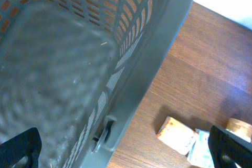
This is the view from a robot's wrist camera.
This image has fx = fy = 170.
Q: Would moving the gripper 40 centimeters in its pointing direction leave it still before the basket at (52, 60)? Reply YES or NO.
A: NO
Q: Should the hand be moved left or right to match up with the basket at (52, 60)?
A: left
